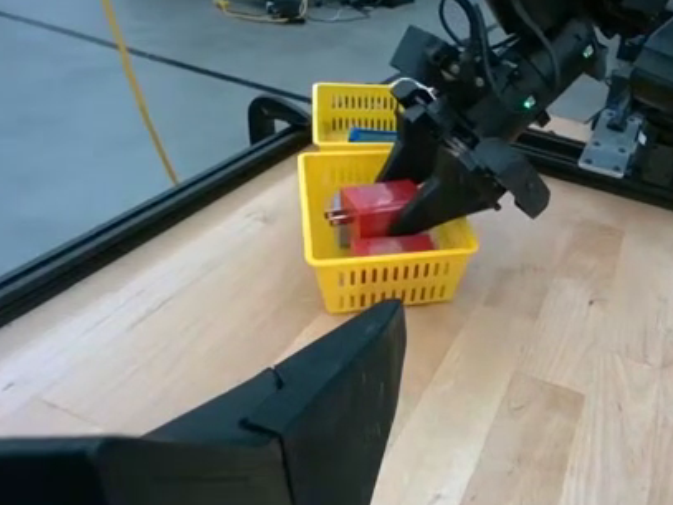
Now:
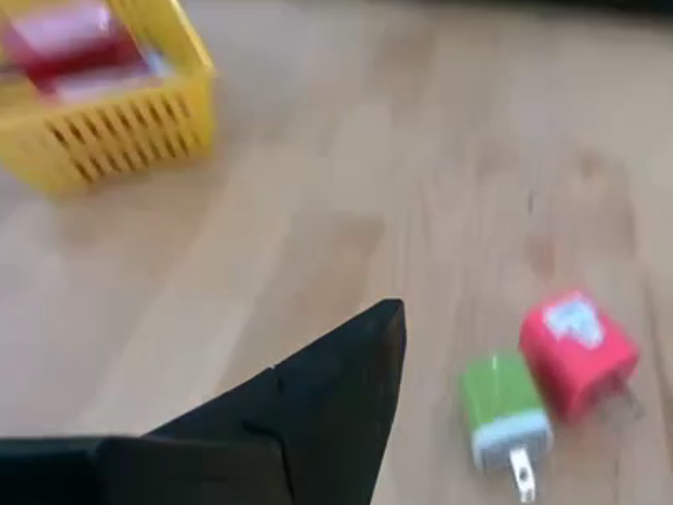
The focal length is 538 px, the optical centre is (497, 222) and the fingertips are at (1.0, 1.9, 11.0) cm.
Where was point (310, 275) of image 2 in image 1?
[525, 431]
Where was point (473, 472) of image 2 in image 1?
out of view
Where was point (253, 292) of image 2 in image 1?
[481, 434]
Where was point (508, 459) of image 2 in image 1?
out of view
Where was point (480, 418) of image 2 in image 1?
out of view
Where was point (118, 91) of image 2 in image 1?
[407, 252]
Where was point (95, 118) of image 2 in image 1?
[389, 267]
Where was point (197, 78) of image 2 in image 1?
[463, 253]
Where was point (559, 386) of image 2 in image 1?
out of view
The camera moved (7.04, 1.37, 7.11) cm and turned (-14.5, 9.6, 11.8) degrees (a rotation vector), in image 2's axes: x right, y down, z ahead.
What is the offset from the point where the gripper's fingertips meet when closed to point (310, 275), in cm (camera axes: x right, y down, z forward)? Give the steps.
Match in image 1: (525, 431)
Lens distortion: small
Without the rotation = (525, 431) rotated by (14.5, -9.6, -11.8) degrees = (462, 286)
Parallax in x = 462 − 310 = 152 px
Pixels from centre = 462 − 497 = -35 px
Depth = (focal length × move right − pixels from centre × move ahead) ÷ parallax = (538 × 7.04 − (-35) × 7.11) ÷ 152 = (3787.52 − (-248.85)) ÷ 152 = 4036.37 ÷ 152 = 26.6 cm
Right of the camera = (x − centre x) × depth ÷ focal length = (310 − 497) × 26.6 ÷ 538 = -9.2 cm
Down from the camera = (y − centre y) × depth ÷ focal length = (275 − 222) × 26.6 ÷ 538 = 2.6 cm
Offset = (right, down, depth) − fingertips = (-9.2, 2.6, 26.6) − (1.0, 1.9, 11.0) = (-10.2, 0.7, 15.6) cm
Would closing now pinch that exact spot? no
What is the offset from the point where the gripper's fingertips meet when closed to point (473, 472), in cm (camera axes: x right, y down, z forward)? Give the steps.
Match in image 1: out of view, so can't triangulate
Depth by eye ≈ 20.6 cm
Right of the camera = (x − centre x) × depth ÷ focal length = (473 − 497) × 20.6 ÷ 538 = -0.9 cm
Down from the camera = (y − centre y) × depth ÷ focal length = (472 − 222) × 20.6 ÷ 538 = 9.6 cm
Offset = (right, down, depth) − fingertips = (-0.9, 9.6, 20.6) − (1.0, 1.9, 11.0) = (-1.9, 7.7, 9.6) cm
Would closing now pinch that exact spot? no
